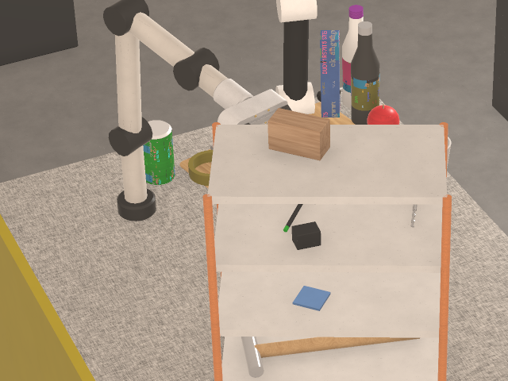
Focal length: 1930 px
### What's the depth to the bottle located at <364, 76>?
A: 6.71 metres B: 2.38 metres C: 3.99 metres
C

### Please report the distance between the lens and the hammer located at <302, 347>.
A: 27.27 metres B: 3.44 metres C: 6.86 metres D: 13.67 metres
B

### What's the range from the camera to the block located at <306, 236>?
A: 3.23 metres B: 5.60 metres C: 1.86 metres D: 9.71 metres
A

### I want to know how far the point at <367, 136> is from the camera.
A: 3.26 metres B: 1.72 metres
A

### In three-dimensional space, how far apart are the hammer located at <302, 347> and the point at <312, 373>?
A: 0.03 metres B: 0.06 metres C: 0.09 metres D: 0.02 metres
B

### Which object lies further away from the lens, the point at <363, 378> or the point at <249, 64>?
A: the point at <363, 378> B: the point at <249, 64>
B

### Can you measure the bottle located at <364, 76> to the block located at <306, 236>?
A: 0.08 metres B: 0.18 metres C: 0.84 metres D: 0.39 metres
C

